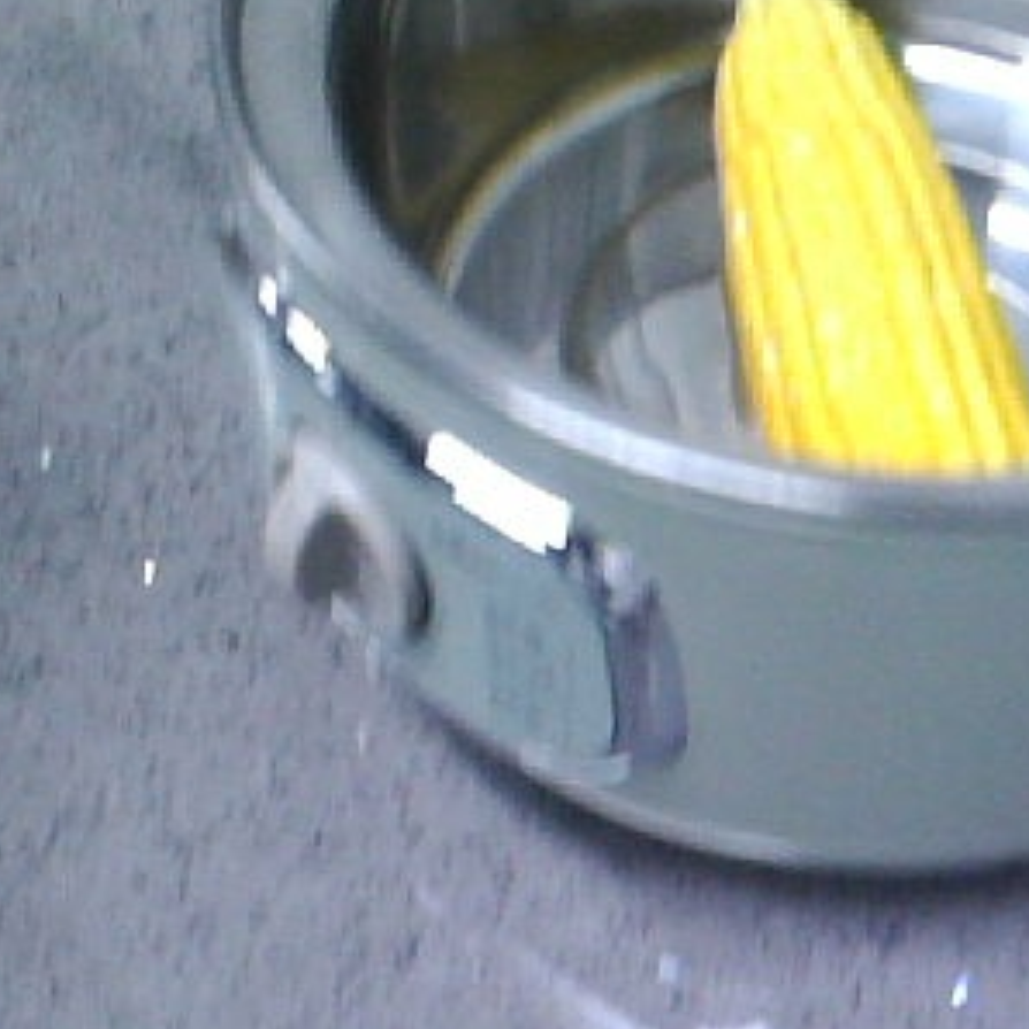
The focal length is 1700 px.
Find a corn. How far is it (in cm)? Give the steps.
Pixel: (878, 343)
Opposite edges: (727, 273), (954, 190)
Size in the image = √((954 - 727)² + (273 - 190)²) = 242 px
Real size ≈ 4.7 cm
Depth = focal length × real size / size in the image = 1700 × 4.7 / 242 = 33.0 cm
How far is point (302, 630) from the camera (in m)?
0.383
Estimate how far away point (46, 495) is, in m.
0.399
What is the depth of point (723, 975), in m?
0.344
